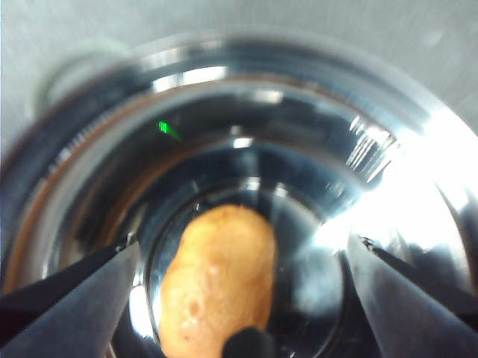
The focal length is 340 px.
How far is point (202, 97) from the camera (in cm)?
18.4
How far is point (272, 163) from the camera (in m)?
0.23
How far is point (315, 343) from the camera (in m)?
0.21
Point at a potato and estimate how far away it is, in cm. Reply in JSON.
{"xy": [218, 280], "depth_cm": 16.0}
